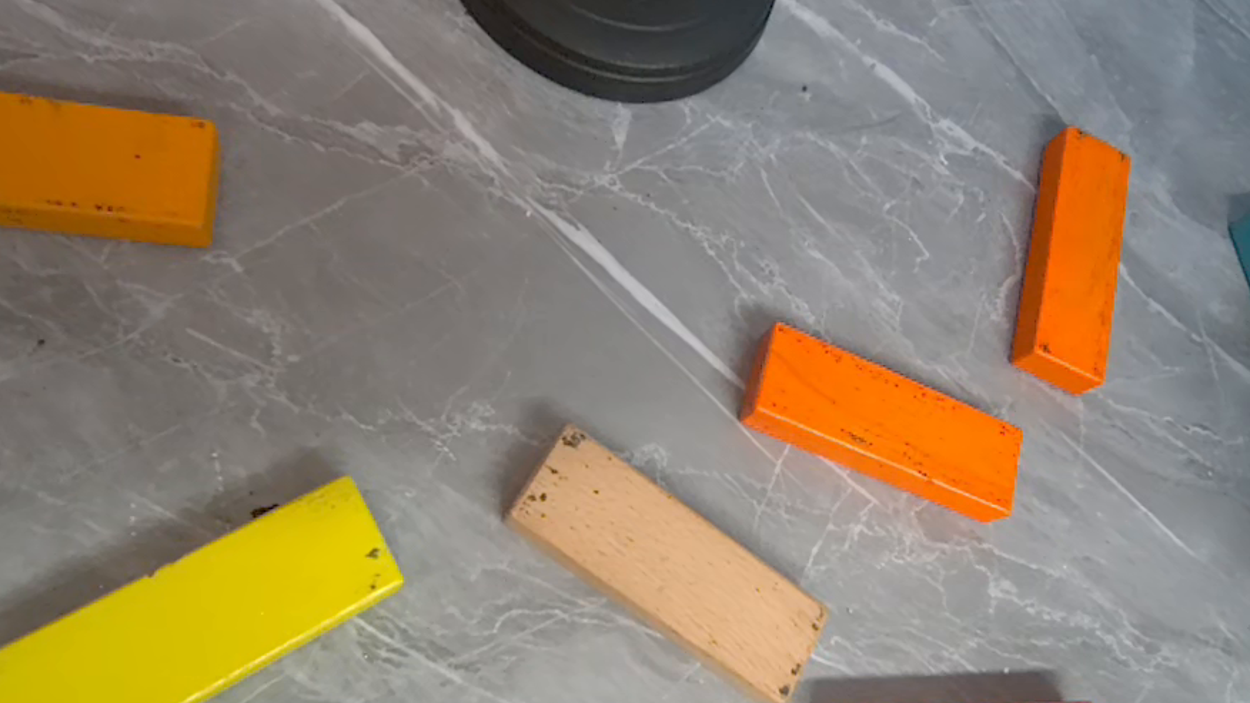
how far is the orange bar at (x=834, y=404) from the yellow bar at (x=122, y=665) in real life
Use centimeters.

19.0 cm

Let me know the depth of the yellow bar at (x=122, y=665). Use centimeters.

21.1 cm

Measure the orange bar at (x=834, y=404) for me, longest side. Use centimeters.

9.0 cm

Give your best guess for how wide the orange bar at (x=834, y=404) is. Use centimeters.

3.2 cm

From this vantage point, how far off is the orange bar at (x=834, y=404)? Use centimeters.

28.9 cm

